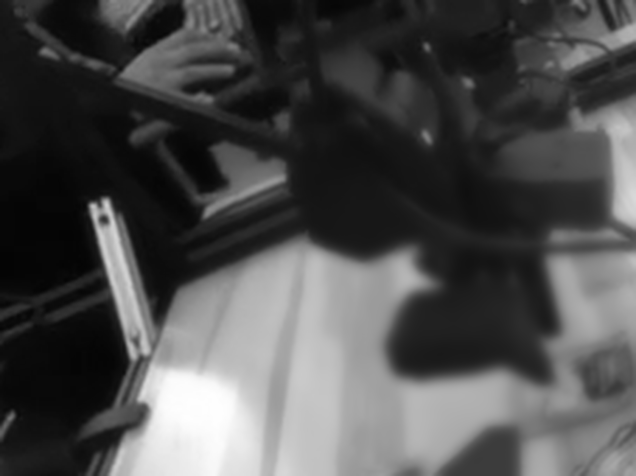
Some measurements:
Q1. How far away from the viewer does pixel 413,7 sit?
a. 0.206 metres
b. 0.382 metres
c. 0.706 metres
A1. b

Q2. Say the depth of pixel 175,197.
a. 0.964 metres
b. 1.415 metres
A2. a

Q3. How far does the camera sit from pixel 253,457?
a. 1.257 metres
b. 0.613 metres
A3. b

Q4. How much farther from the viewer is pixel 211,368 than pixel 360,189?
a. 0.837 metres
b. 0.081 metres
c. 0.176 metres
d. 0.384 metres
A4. d

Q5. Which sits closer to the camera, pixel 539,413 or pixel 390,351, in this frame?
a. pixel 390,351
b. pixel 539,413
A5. a

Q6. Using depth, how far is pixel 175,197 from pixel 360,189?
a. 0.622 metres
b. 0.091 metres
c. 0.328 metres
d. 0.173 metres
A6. a

